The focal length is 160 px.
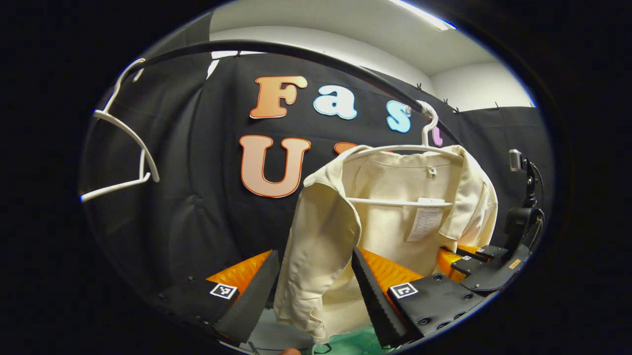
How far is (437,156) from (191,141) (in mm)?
892

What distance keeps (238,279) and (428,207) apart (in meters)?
0.257

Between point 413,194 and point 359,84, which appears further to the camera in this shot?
point 359,84

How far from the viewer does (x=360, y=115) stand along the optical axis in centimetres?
75.4

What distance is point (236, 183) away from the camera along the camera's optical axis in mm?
711

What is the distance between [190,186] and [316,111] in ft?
2.474

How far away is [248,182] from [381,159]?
2.108ft

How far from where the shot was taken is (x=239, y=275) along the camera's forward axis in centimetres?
8.5

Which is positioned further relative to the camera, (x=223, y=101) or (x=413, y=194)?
(x=223, y=101)

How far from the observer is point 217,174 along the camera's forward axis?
2.270 ft

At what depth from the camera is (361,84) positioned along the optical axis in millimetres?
759

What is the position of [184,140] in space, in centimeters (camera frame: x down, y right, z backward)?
(-19.6, -60.3, -51.9)

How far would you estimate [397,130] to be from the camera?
773mm

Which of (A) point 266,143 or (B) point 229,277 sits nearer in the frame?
(B) point 229,277

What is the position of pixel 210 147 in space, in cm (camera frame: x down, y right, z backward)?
(-17.5, -52.2, -64.2)

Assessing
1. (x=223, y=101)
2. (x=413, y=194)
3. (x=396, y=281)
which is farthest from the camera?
(x=223, y=101)

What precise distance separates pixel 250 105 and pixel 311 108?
31.1cm

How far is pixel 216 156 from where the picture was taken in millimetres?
673

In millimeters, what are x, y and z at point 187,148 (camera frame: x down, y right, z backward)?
(-162, -603, -552)

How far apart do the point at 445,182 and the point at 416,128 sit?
0.797 meters

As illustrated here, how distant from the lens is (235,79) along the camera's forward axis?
634 mm

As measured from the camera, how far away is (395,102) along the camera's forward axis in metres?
0.779

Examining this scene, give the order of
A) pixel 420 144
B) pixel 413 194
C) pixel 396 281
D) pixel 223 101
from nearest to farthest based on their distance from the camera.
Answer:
pixel 396 281, pixel 413 194, pixel 223 101, pixel 420 144
